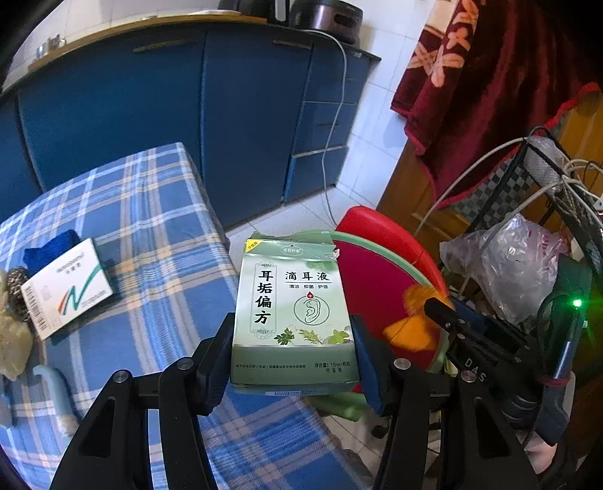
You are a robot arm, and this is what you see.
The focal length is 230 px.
open gripper how much for the green cardboard medicine box near (x=294, y=313) in cm? Reply in plain English.
I'd put it at 5.5 cm.

Looking at this photo, what's the depth of the green cardboard medicine box near (x=294, y=313) in cm? Reply in plain English.
11.0 cm or so.

